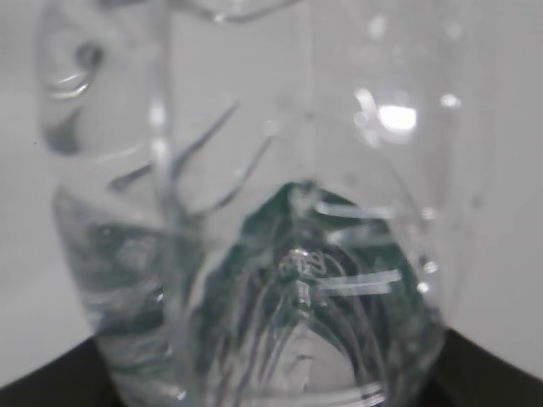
pixel 24,119 z-depth: 216 mm
depth of pixel 489,254: 344 mm
pixel 20,191 depth: 219 mm
